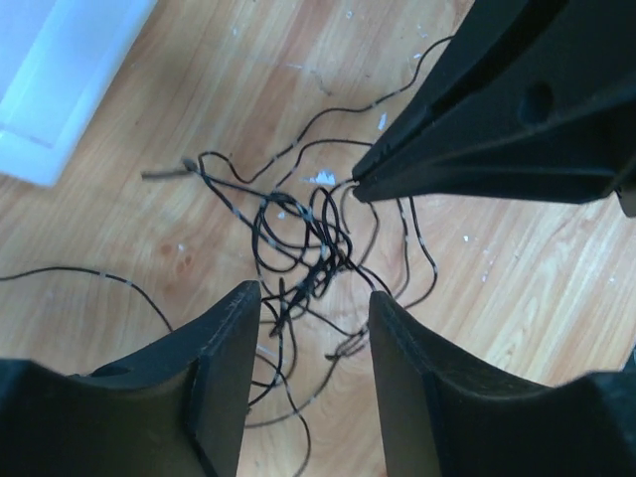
As for the point at (313, 156) and the point at (218, 374), the farther away is the point at (313, 156).
As the crow flies, the point at (389, 207) to the point at (313, 156) is 48 mm.
The range from the camera to the point at (389, 207) is 226 mm.
